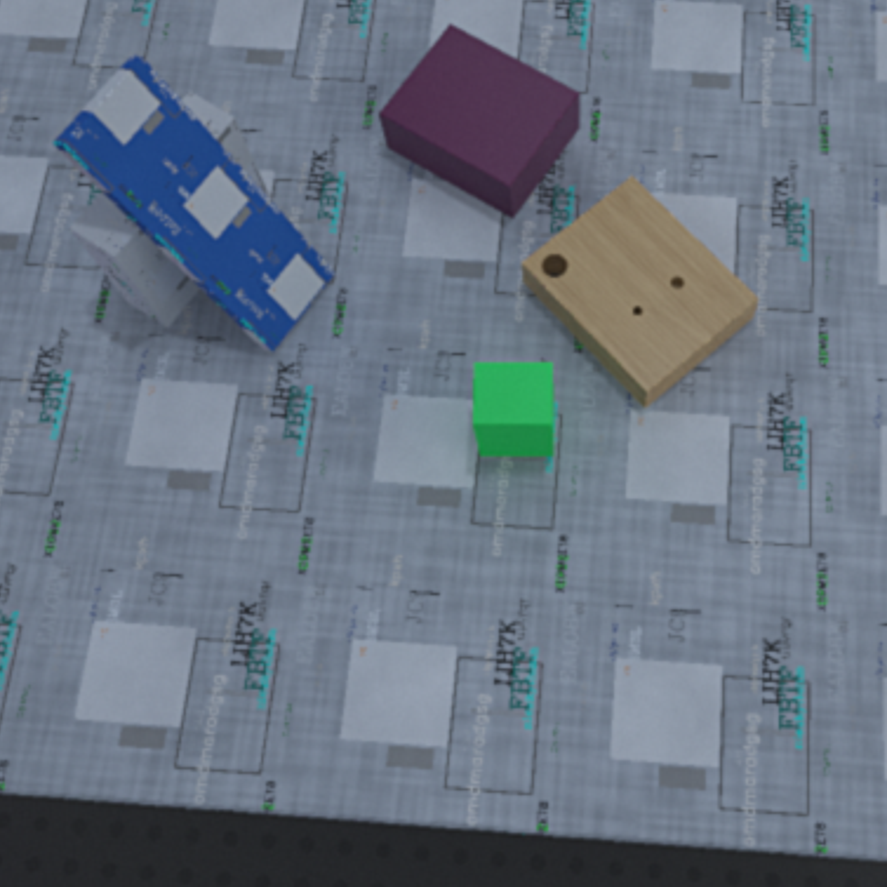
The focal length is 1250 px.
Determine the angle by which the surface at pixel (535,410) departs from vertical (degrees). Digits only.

89

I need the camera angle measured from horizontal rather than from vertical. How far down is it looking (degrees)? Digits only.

70

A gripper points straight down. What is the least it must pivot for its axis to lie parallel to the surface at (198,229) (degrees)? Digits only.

32

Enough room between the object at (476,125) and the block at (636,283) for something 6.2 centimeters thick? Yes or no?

no

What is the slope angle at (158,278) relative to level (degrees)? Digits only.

90

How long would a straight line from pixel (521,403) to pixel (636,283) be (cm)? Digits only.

11.7

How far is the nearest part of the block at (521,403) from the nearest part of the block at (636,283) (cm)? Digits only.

3.7

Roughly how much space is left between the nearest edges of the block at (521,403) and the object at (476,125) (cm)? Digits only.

12.4

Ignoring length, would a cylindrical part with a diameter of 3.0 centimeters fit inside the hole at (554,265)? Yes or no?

no

